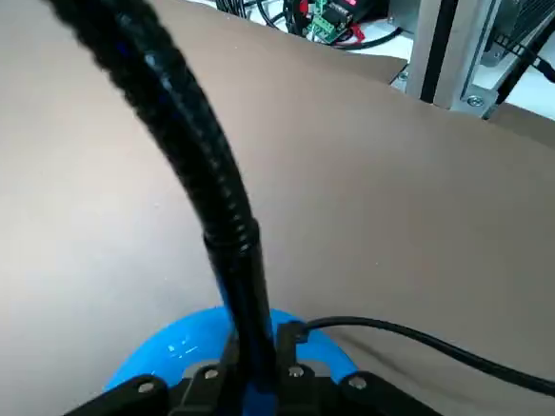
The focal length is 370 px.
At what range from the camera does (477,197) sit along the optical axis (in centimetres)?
22.3

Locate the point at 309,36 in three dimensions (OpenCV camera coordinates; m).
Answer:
(0.032, -0.170, 0.365)

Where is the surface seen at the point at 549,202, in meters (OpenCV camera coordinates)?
(0.163, -0.003, 0.215)

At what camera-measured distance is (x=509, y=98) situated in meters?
0.288

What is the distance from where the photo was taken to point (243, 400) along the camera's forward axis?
12.7 cm

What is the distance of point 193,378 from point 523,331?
0.161 m

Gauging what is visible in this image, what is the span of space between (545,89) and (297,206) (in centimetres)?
23.0

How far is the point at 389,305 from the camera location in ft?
0.631

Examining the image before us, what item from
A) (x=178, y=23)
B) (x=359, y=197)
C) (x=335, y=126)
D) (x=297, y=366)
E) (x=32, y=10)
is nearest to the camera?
(x=297, y=366)

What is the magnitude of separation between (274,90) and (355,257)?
0.167m

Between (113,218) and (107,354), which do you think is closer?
(107,354)

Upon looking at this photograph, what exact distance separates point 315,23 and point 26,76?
29.4 centimetres

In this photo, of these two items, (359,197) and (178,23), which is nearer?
(359,197)

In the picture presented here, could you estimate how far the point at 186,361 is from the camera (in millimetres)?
173

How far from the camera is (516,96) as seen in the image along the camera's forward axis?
28.9 cm

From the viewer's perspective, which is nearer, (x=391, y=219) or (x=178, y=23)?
(x=391, y=219)

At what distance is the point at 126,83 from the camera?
0.143 ft

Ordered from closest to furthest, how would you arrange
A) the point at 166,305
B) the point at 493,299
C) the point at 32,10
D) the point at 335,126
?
the point at 493,299 < the point at 166,305 < the point at 335,126 < the point at 32,10

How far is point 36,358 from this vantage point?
0.654 feet

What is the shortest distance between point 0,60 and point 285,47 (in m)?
0.309

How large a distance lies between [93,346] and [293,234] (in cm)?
12.7

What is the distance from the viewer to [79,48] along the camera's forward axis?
39.4 cm

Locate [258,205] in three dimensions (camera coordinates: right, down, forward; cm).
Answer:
(-1.2, -0.2, 24.2)
